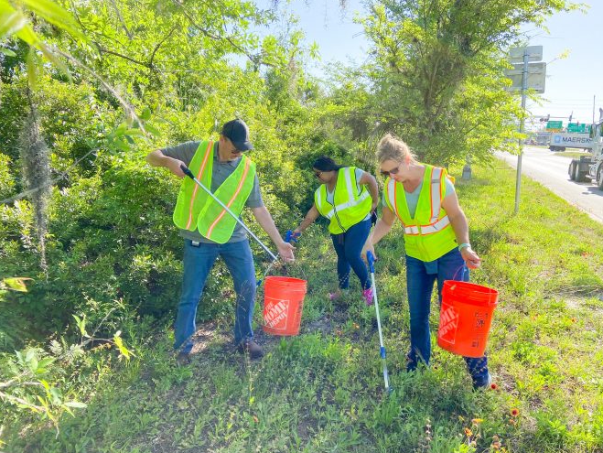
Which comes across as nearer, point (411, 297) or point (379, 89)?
point (411, 297)

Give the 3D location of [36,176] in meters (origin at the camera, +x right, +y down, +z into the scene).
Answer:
(-1.42, -0.27, 2.39)

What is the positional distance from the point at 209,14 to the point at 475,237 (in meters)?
5.63

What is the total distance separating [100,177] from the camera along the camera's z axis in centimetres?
425

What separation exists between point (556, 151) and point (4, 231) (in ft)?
185

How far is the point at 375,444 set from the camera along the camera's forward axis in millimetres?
2672

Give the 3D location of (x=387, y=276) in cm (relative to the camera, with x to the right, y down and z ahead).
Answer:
(108, 63, 560)

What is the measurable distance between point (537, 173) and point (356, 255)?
63.4 ft

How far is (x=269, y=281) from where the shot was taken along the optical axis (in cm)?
349

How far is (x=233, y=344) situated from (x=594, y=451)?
2.61 metres

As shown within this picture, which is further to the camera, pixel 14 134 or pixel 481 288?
pixel 14 134

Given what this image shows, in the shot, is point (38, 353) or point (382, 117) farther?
point (382, 117)

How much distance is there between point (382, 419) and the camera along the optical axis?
2.82m

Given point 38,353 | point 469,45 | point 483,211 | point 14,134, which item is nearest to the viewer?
point 38,353

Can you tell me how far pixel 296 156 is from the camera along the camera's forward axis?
338 inches

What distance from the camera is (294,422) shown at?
111 inches

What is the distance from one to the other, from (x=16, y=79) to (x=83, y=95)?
613 millimetres

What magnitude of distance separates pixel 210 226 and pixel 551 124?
75.0 m

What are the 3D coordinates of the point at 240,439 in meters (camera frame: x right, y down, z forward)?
(-0.35, 1.23, 2.56)

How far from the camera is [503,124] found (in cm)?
746

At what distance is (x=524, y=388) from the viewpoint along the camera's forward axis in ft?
10.9

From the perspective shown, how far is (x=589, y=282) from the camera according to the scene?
218 inches

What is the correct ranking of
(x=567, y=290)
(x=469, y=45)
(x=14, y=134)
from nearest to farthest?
(x=14, y=134) → (x=567, y=290) → (x=469, y=45)
